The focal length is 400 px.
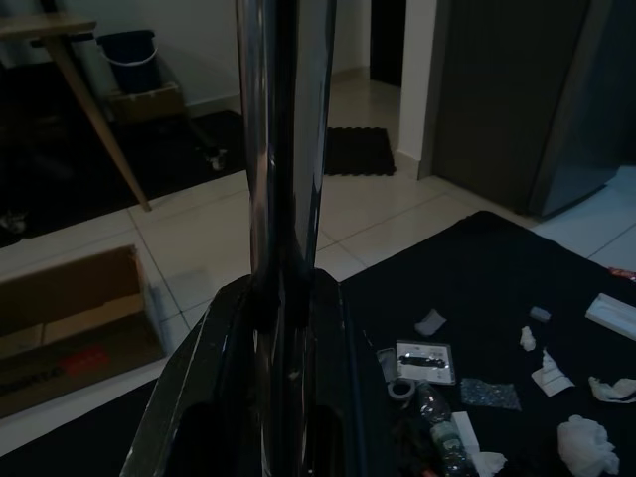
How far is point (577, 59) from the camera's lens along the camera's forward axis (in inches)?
40.30

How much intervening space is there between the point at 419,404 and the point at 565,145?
0.858m

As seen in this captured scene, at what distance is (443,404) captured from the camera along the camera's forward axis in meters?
0.790

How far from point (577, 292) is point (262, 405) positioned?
119.2cm

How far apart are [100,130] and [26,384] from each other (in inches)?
33.91

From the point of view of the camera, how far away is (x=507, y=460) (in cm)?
71.9

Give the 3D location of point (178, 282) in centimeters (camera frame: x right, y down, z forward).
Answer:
(-41.3, 13.9, 116.8)

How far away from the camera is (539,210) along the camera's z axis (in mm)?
1283

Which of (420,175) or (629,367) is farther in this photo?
(420,175)

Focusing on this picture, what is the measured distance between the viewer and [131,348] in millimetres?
892

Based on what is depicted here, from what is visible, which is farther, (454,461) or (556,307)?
(556,307)

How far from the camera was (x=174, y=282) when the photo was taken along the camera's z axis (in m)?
1.168

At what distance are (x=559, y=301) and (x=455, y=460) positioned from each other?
55.6 centimetres

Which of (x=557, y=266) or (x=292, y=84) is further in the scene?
(x=557, y=266)

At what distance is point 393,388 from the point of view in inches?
33.33

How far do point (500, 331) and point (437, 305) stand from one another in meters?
0.159

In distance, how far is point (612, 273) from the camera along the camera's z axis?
3.617ft

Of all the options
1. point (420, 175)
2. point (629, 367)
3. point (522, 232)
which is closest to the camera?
point (629, 367)

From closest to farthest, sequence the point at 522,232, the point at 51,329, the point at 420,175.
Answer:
the point at 51,329 → the point at 522,232 → the point at 420,175

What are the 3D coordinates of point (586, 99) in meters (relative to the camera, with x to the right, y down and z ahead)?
(0.733, -0.371, 1.086)

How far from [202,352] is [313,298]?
25 millimetres

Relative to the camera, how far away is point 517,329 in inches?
38.15

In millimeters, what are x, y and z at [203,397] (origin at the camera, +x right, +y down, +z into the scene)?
(-19, 26, 64)
